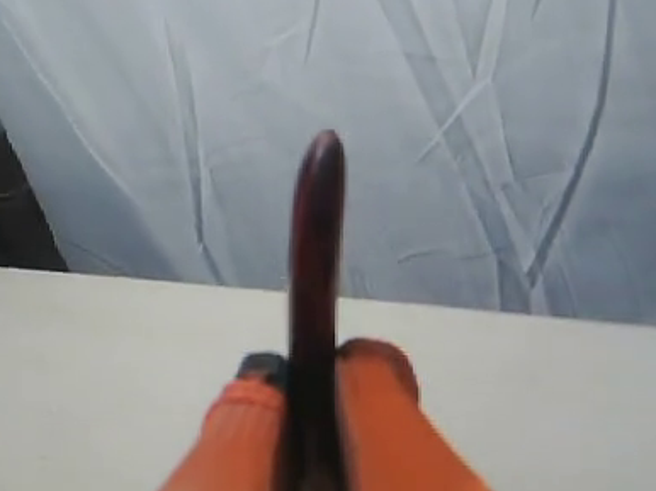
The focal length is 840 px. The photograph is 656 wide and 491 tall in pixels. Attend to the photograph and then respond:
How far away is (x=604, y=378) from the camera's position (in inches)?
14.46

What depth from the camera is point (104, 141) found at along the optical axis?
0.713 m

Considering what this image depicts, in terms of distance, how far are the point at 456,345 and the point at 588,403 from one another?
0.244 ft

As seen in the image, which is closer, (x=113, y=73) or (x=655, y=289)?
(x=655, y=289)

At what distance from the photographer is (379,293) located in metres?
0.657

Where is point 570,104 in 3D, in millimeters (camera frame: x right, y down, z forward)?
(140, -82, 486)

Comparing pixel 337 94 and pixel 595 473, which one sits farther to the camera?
pixel 337 94

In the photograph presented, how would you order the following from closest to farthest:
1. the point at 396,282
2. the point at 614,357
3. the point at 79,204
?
1. the point at 614,357
2. the point at 396,282
3. the point at 79,204

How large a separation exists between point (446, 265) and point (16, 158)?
486mm

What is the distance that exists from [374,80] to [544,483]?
29.8cm

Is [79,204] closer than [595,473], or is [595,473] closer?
[595,473]

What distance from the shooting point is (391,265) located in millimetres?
634

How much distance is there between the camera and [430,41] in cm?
50.8

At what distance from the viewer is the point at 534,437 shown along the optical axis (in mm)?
350

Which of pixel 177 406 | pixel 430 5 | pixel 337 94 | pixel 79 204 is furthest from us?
pixel 79 204

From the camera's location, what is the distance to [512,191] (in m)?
0.541

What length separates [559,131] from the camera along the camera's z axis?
0.500m

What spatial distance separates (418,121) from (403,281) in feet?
0.462

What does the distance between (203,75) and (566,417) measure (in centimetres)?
38.0

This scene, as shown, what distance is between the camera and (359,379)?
0.105 meters

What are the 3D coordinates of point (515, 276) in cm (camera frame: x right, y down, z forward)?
(12.8, 2.1, 58.0)

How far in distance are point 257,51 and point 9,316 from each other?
253 millimetres

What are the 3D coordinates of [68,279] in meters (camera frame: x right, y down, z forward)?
(-0.189, 0.025, 0.609)
